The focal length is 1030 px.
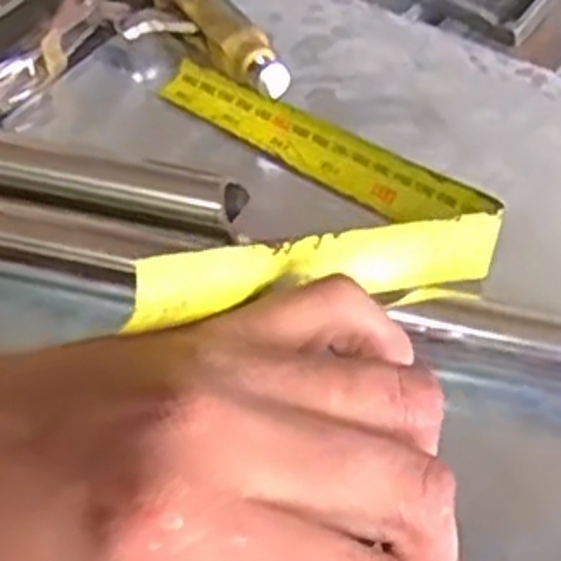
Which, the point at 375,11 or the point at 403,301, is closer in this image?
the point at 403,301

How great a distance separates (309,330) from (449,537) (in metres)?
0.06

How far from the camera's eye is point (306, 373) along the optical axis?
240 millimetres

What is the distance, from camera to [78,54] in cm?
45.6

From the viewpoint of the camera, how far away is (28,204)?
15.06 inches

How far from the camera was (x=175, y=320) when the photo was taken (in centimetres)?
25.2

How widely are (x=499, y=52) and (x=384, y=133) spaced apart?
0.08 m

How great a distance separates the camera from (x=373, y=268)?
1.033ft

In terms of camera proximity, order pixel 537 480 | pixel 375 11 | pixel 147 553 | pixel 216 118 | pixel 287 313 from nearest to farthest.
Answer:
pixel 147 553 < pixel 287 313 < pixel 537 480 < pixel 216 118 < pixel 375 11

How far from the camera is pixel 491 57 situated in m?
0.46

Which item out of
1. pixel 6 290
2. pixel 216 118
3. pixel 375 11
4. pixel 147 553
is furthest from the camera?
pixel 375 11

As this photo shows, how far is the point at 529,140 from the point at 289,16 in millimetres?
128

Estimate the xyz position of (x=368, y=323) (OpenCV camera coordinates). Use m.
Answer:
(0.023, 0.011, 0.262)

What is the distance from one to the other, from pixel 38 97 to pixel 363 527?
280 mm

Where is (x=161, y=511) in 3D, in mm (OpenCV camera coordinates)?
(-24, 46, 203)

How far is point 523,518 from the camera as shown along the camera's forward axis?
30.2 centimetres

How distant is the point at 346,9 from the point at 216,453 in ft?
1.04

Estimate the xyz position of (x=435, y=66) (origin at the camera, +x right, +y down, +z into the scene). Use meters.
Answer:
(0.067, -0.092, 0.451)

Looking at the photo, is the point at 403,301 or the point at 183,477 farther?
the point at 403,301

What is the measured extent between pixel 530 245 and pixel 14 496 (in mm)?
226

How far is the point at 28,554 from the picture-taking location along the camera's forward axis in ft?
0.71

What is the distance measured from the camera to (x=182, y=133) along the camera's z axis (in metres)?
0.42

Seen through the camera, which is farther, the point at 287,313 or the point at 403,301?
the point at 403,301
